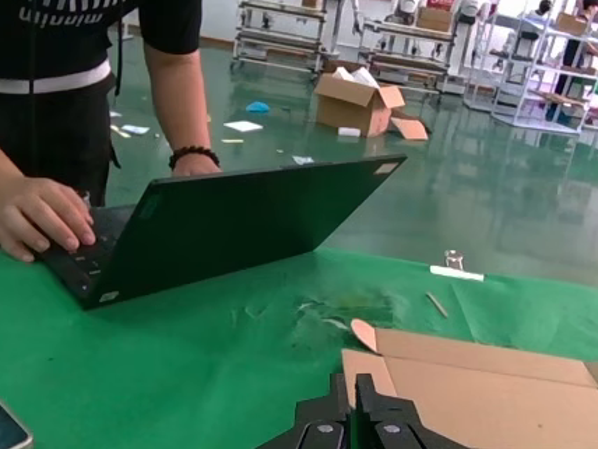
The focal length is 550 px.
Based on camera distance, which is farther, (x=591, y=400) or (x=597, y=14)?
(x=597, y=14)

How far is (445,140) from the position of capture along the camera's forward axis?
14.379 ft

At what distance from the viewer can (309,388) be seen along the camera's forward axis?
1.689 feet

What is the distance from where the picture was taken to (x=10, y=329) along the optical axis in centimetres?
52.2

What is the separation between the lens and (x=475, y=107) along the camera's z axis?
5546 mm

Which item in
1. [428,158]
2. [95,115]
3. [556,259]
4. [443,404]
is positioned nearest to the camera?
[443,404]

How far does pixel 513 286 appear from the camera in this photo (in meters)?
0.759

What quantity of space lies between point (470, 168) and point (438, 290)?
10.961ft

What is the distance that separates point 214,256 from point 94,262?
0.430 feet

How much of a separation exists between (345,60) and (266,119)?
1.838 meters

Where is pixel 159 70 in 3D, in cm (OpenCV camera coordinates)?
(-21.6, -24.0, 85.5)

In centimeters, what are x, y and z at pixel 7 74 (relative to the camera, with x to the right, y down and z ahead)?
(-38.0, -19.6, 72.4)

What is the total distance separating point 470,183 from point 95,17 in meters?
3.157

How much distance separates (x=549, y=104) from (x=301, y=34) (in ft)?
8.542

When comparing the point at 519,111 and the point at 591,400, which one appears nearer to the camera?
the point at 591,400

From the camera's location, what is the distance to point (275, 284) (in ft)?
2.194

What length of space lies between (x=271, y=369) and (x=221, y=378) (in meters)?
0.048

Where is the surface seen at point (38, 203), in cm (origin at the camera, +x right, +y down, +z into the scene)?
(-26.9, -2.2, 58.2)

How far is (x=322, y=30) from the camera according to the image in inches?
206.99

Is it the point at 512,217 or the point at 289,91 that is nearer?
the point at 512,217

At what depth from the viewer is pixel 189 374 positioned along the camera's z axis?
508 mm

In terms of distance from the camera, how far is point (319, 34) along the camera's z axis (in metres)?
5.275

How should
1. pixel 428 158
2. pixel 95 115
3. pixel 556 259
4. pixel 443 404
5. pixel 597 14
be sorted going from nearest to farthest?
pixel 443 404
pixel 95 115
pixel 556 259
pixel 428 158
pixel 597 14
